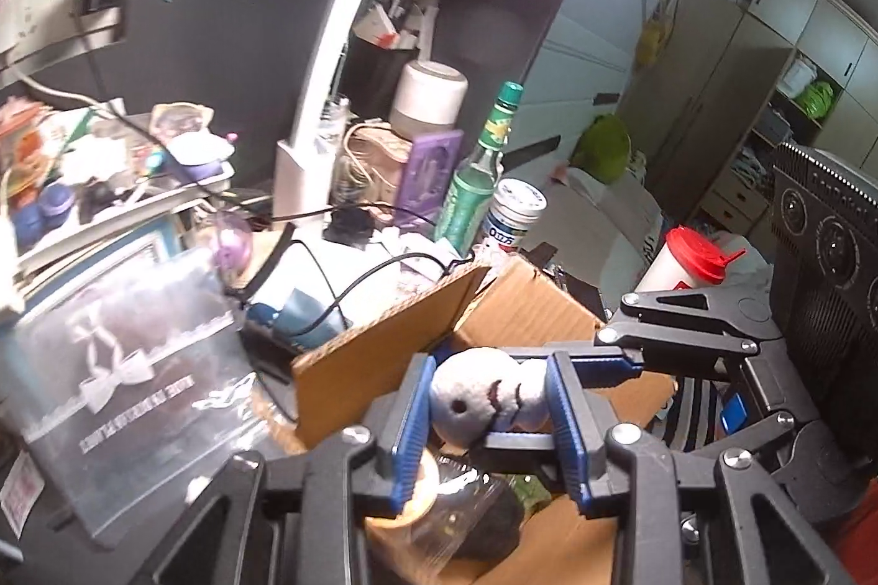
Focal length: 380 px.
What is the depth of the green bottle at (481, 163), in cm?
43.0
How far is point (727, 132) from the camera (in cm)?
208.5
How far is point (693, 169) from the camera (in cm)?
232.6
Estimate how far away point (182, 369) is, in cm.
21.3
